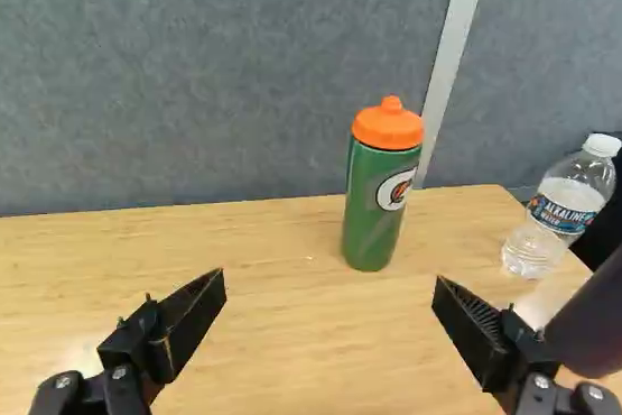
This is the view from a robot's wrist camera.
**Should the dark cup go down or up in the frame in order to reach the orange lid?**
Up

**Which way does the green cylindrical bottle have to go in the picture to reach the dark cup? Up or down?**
Down

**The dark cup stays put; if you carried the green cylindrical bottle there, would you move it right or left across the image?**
Right

